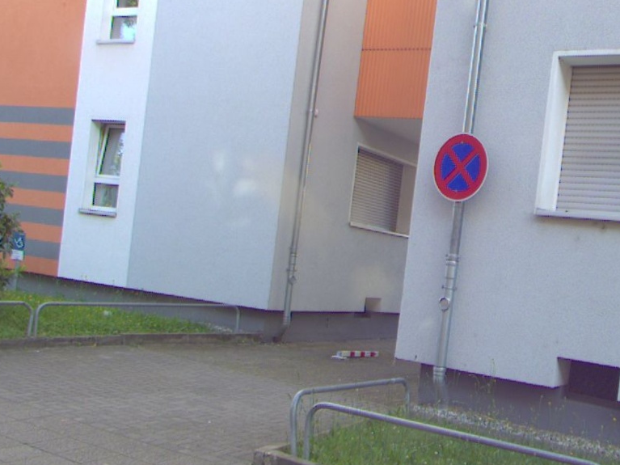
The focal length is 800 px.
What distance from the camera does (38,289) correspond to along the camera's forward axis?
15.4 metres

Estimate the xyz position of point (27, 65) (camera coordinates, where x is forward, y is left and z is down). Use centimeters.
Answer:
(1579, 488, -283)

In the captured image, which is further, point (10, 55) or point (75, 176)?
point (10, 55)

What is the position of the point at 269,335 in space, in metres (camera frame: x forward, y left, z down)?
(12.47, 0.57, 1.52)

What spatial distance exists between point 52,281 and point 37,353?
5716 millimetres

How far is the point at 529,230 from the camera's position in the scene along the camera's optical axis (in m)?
6.76

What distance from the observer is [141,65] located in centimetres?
1413

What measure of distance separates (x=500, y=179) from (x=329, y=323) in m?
7.22

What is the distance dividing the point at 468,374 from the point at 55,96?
10.5 metres

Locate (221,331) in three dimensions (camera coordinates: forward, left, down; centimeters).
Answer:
(1214, 124, 142)

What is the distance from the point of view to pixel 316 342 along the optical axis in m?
13.4

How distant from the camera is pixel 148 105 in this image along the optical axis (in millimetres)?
13929

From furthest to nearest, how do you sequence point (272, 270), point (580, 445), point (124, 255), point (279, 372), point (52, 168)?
point (52, 168) > point (124, 255) > point (272, 270) > point (279, 372) > point (580, 445)

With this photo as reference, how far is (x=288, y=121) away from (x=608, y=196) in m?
6.43

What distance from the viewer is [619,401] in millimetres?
6379

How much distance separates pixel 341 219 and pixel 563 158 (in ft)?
22.2

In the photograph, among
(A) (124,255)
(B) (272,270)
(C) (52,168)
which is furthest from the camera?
(C) (52,168)

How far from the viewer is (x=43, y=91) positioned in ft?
50.8

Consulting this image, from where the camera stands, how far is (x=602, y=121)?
670cm

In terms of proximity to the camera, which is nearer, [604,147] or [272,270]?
[604,147]

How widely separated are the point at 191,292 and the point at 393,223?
4283mm

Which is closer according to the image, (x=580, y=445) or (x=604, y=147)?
(x=580, y=445)

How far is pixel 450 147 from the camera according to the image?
7.16m
